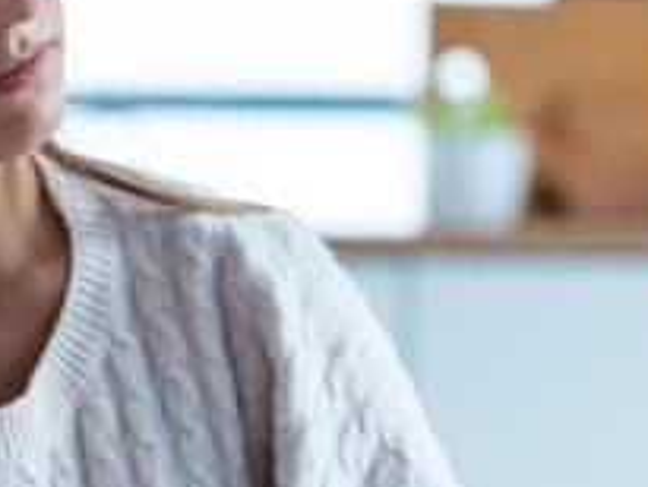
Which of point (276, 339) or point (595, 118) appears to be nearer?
point (276, 339)

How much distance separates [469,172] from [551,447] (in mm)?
319

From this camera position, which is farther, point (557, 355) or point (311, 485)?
point (557, 355)

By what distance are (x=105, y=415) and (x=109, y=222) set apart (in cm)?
13

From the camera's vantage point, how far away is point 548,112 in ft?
13.7

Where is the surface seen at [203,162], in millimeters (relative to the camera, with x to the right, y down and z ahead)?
(-147, -99, 4327)

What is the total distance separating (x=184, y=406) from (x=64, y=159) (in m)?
0.19

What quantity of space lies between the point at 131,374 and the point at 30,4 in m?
0.25

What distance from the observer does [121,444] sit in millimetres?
2039

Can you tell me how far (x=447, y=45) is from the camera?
415cm

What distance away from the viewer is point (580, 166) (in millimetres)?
4158

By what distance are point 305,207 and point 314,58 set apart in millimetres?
185

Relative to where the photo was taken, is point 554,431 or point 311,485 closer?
point 311,485

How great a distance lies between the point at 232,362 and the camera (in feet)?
6.79

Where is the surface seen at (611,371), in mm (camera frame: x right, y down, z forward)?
(319, 142, 3965)

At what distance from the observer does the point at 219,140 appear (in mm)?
4325

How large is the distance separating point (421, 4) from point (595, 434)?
22.5 inches

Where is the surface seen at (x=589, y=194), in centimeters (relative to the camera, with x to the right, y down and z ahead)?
(31, -6, 415)

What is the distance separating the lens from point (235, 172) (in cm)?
433

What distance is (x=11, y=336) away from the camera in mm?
2079

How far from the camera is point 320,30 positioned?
170 inches
